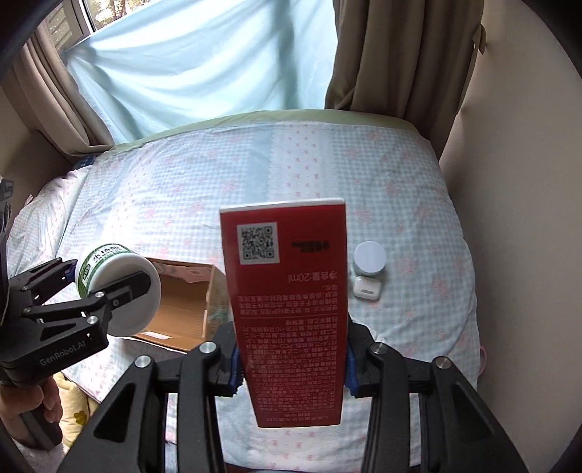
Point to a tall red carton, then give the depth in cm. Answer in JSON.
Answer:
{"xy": [288, 309], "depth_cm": 7.2}

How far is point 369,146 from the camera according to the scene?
586 millimetres

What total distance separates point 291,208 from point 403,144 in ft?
2.305

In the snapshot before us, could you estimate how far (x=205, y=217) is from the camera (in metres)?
0.545

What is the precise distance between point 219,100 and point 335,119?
579mm

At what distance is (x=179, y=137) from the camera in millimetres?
690

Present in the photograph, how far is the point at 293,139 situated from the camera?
0.621 m

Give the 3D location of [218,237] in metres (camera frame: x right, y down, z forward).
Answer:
(-0.177, -0.029, 0.520)

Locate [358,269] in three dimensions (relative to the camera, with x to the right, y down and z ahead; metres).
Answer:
(0.135, 0.041, 0.433)

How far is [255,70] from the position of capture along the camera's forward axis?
0.701 meters

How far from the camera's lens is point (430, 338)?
1.243 feet

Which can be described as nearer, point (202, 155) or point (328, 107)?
point (202, 155)

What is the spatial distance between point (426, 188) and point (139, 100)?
1.316 m

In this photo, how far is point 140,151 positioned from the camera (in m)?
0.697

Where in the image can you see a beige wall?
(527, 218)

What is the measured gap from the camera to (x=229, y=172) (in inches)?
23.45

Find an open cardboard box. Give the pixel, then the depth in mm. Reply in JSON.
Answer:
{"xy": [178, 309], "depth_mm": 455}

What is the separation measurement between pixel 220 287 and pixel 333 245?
39.1cm

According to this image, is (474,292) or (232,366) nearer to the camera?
(232,366)

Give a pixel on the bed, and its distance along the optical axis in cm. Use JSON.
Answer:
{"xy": [181, 181], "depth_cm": 60.5}

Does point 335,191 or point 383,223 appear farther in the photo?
point 335,191

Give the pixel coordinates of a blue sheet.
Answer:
(204,61)
